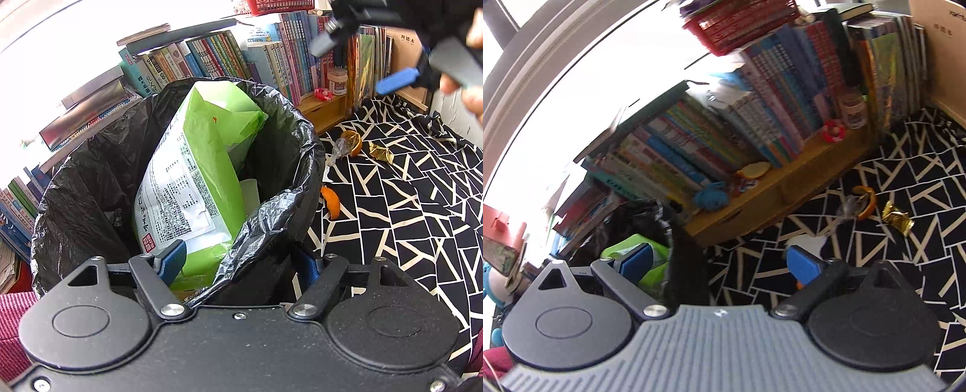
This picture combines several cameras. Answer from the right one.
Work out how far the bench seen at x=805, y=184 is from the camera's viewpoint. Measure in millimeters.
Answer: The bench seen at x=805, y=184 sits about 447 millimeters away.
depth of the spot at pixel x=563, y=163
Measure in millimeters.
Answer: Roughly 537 millimeters.
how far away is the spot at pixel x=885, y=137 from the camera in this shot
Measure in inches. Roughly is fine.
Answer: Roughly 15 inches.
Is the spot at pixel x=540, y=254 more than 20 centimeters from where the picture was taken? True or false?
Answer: True
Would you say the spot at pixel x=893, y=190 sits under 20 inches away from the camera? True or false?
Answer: True
